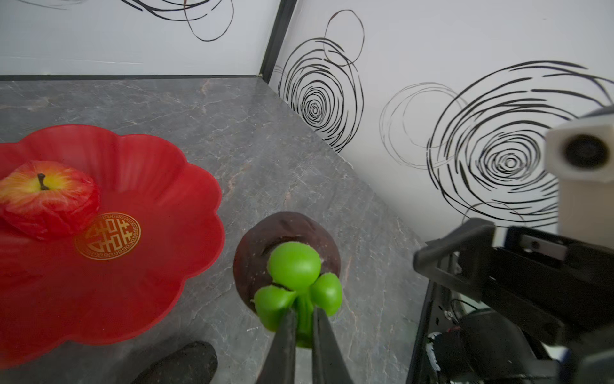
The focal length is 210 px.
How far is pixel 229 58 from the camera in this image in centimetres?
60.4

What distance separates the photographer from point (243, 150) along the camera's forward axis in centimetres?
45.8

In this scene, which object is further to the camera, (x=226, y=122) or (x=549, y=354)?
(x=226, y=122)

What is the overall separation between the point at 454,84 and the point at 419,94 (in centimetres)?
6.9

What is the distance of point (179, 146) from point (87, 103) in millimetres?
148

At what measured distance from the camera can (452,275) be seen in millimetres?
179

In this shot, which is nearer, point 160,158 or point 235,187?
point 160,158

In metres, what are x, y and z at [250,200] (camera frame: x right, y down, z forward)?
(-0.099, 0.009, 0.389)

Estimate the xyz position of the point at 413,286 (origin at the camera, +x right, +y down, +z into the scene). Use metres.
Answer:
(0.229, 0.180, 0.451)

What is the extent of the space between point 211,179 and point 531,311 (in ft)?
1.167

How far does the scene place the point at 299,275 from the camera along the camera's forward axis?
94mm

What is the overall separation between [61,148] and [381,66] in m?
0.613

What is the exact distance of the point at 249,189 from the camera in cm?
40.4

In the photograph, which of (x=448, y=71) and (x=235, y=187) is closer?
(x=235, y=187)

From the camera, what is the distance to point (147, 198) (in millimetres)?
305

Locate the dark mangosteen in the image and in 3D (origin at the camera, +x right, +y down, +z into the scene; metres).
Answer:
[285, 233], at (-0.010, 0.018, 0.112)

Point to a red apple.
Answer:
(46, 196)

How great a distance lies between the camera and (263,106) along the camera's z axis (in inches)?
23.33

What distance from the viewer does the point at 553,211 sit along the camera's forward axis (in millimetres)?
451
